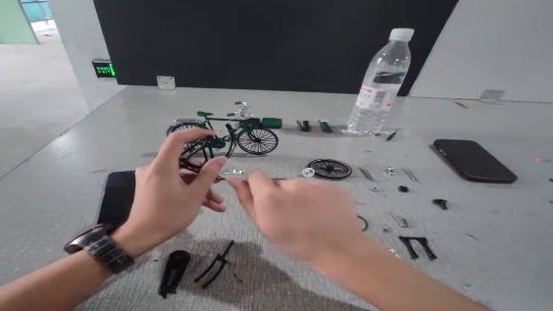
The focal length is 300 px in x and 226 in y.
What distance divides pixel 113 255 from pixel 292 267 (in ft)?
0.583

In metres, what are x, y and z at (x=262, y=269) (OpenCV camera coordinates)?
(-0.015, 0.156, 0.295)

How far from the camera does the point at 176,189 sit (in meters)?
0.269

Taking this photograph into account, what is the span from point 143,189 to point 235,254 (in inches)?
5.41

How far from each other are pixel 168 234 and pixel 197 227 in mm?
95

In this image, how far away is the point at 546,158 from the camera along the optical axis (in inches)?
24.57

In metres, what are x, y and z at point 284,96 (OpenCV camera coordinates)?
(0.013, -0.193, 0.827)

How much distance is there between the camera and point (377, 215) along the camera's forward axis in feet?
1.317

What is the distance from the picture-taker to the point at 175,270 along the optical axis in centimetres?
27.9

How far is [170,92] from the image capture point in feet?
2.797

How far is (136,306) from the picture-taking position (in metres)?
0.238

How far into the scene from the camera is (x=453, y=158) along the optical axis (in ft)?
1.877

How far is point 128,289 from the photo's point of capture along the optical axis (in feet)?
0.830

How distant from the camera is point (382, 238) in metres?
0.361

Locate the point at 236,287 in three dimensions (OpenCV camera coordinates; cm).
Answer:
(-3.8, 16.9, 27.1)

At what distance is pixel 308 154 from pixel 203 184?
283mm
